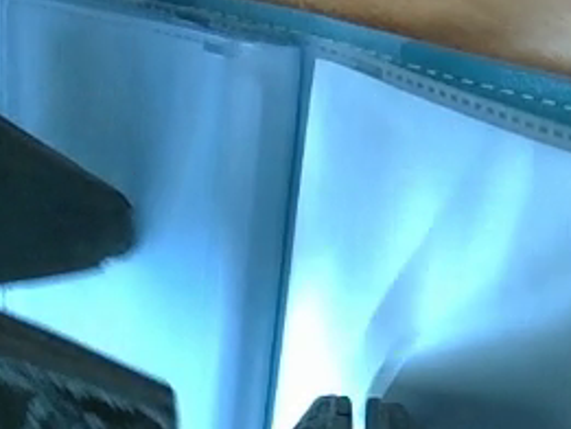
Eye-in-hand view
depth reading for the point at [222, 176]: 0.157 m.
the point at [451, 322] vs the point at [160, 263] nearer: The point at [451, 322].
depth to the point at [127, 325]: 0.176 m.
